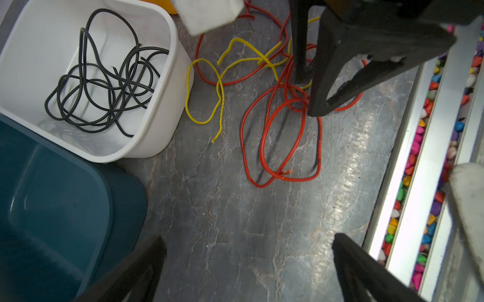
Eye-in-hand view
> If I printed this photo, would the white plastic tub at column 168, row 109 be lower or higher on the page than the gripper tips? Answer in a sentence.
The white plastic tub at column 168, row 109 is higher in the photo.
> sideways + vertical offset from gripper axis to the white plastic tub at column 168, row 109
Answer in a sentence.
Aligning the claw with the white plastic tub at column 168, row 109 in the tool frame takes 83 mm to the left and 39 mm up.
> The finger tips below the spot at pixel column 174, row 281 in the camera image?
No.
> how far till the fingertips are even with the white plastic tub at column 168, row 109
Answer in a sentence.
In the gripper's forward direction, the gap from the tips to the white plastic tub at column 168, row 109 measures 125 mm.
